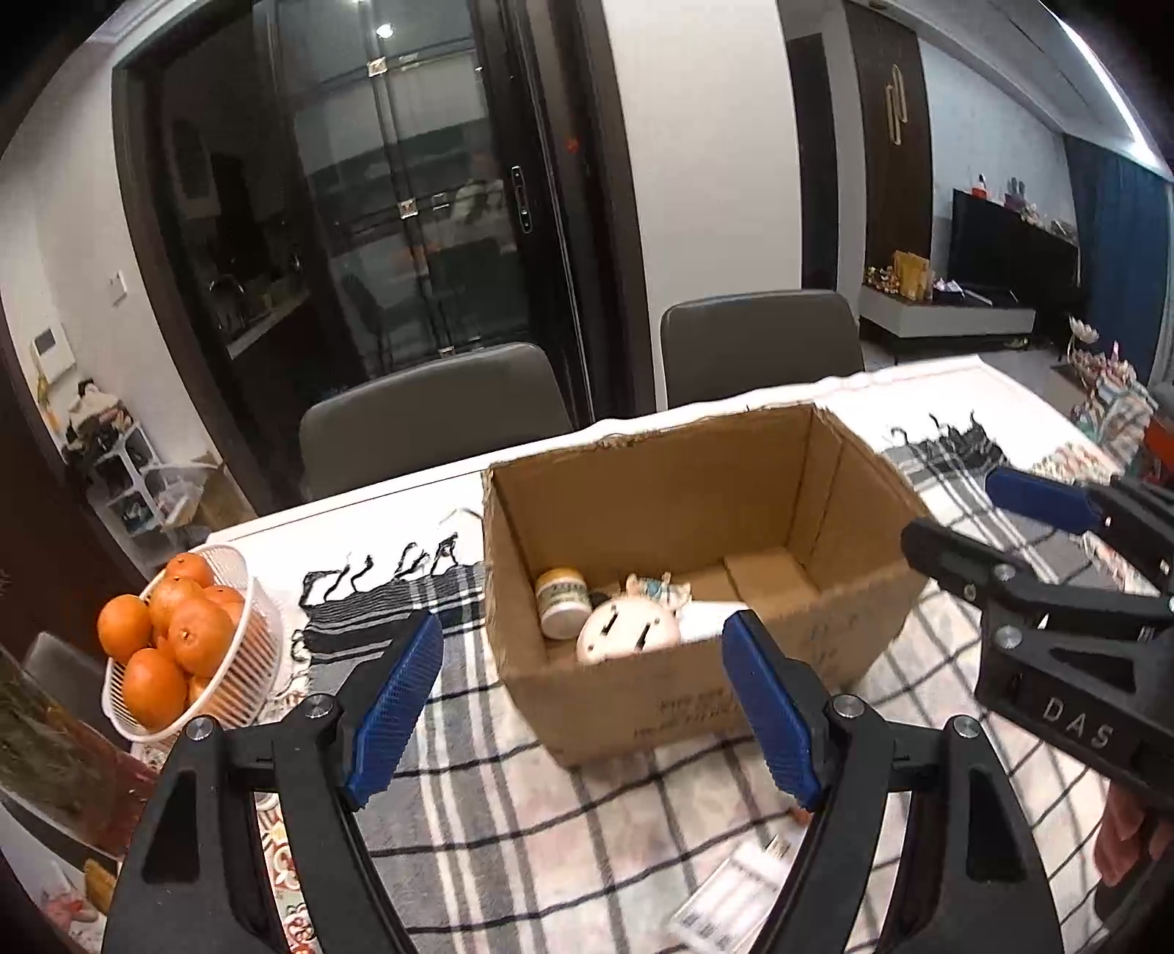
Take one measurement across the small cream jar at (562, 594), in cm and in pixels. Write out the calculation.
True span ≈ 5.5 cm
Opposite edges: (558, 568), (569, 639)
Span in the image = sqrt((569 - 558)^2 + (639 - 568)^2) = 72 px
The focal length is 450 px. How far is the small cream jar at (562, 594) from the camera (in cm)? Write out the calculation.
Distance = focal length * true span / span in the image = 450 * 5.5 / 72 = 34.4 cm
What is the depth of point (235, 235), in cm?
120.5
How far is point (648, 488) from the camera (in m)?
0.307
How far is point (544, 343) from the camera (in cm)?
145.1
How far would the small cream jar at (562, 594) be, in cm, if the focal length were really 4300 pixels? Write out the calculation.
Distance = focal length * true span / span in the image = 4300 * 5.5 / 72 = 328.5 cm
